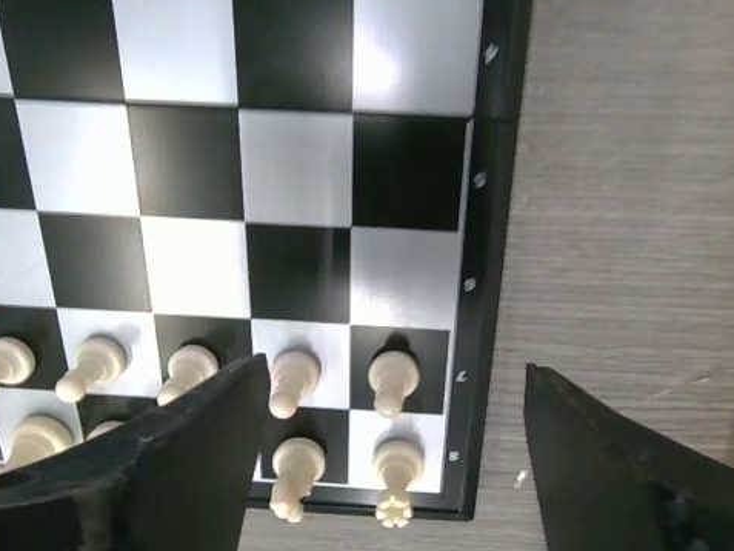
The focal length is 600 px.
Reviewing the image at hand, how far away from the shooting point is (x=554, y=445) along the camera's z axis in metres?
0.12

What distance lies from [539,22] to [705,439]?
0.513ft

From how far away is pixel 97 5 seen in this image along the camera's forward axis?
0.539ft

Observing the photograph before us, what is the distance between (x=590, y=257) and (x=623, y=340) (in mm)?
33

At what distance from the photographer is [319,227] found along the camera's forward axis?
0.18 metres

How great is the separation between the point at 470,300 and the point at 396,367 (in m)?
0.03

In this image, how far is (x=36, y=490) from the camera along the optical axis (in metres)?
0.07

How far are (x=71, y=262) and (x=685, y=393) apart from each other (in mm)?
209

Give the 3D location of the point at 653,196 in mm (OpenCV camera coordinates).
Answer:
(89, -25, 182)

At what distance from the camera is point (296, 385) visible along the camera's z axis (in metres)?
0.19

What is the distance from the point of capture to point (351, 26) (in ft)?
0.52

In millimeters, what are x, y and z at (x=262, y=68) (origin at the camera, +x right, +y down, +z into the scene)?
(-28, -55, 165)

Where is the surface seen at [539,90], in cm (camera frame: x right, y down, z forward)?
(5.0, -5.4, 17.5)

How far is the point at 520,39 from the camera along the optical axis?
157 mm

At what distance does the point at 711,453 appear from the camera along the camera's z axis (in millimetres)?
211

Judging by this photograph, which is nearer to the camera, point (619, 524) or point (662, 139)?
point (619, 524)

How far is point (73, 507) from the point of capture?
65 millimetres

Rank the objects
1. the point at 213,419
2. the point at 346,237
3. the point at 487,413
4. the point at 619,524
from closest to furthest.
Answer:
the point at 619,524
the point at 213,419
the point at 346,237
the point at 487,413

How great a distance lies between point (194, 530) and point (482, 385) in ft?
0.38

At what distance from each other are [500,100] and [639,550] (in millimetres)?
121

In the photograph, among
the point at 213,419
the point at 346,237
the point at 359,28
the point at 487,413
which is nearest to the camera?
the point at 213,419

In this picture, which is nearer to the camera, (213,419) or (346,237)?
(213,419)

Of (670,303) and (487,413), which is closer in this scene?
(670,303)
